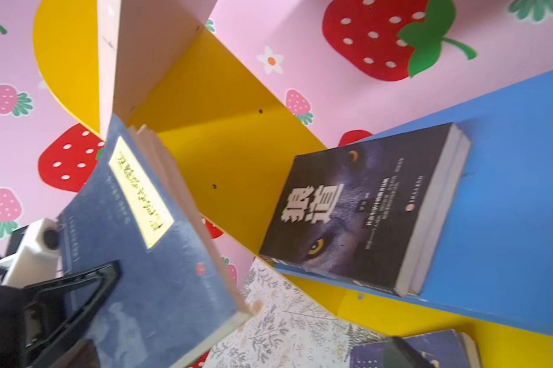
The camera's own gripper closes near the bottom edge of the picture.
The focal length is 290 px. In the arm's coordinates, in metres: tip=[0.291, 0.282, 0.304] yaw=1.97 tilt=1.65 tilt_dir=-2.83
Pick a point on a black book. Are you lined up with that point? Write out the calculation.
Black book: pixel (365, 211)
Where the gripper would land if lowered vertically: below the picture
Offset right in the picture: about 0.055 m
Offset up in the picture: about 0.172 m
Picture right, in the arm's axes = (cos(yaw), sin(yaw)) = (cos(1.97), sin(1.97)) = (-0.389, 0.921)
Picture up, in the arm's axes = (-sin(yaw), cos(yaw)) = (-0.921, -0.389)
Move = offset right * picture right + offset up * picture up = 0.055 * (-0.389, 0.921) + 0.172 * (-0.921, -0.389) = (-0.180, -0.016) m
Target = tip + move = (0.291, 0.282) + (-0.180, -0.016) = (0.111, 0.266) m
Distance to move = sqrt((-0.180)^2 + (-0.016)^2) = 0.181 m
Lined up (within 0.02 m)? 0.181 >= 0.02, so no
